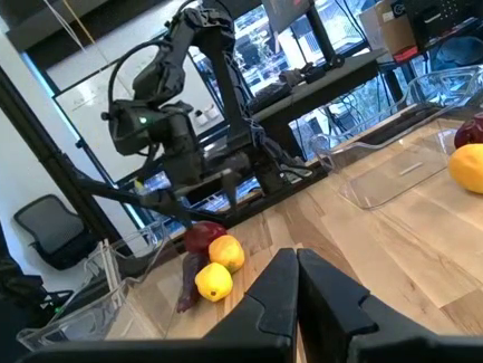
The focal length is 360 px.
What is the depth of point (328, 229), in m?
0.550
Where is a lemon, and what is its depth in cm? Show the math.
Pixel: (481, 166)
Opposite edges: (482, 144), (482, 193)
Size in pixels = 193 - 144 = 49 px
Actual size: about 5.8 cm
Depth = focal length * actual size / size in pixels = 360 * 5.8 / 49 = 42.6 cm
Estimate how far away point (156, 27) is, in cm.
319.9
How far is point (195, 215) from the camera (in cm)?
76.5
